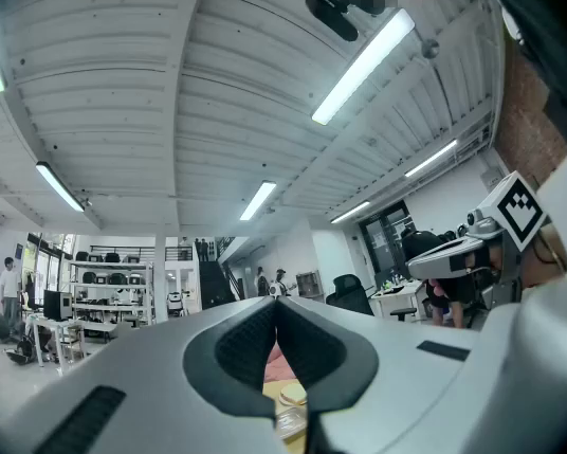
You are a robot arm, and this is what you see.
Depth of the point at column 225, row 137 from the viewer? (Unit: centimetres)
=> 165.2 centimetres
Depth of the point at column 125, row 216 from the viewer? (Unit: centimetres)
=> 254.0 centimetres
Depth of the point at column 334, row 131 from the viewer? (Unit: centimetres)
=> 190.3 centimetres
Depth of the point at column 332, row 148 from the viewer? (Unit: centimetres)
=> 209.5 centimetres
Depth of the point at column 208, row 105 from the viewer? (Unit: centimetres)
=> 122.9 centimetres
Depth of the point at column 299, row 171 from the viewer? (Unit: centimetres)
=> 262.7 centimetres
